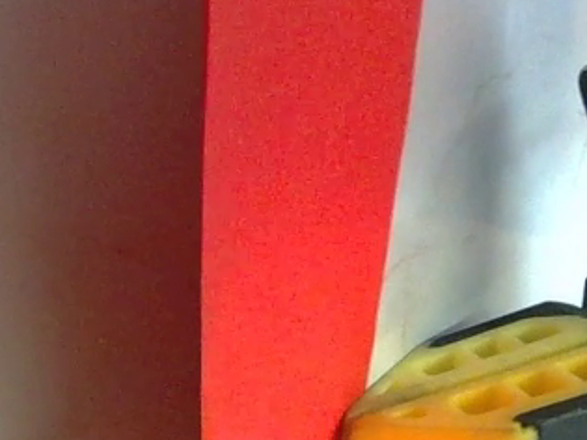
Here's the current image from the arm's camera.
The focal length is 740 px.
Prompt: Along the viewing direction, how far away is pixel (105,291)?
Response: 102 mm

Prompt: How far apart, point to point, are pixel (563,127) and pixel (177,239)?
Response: 184 mm

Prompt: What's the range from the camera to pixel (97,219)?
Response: 98 mm

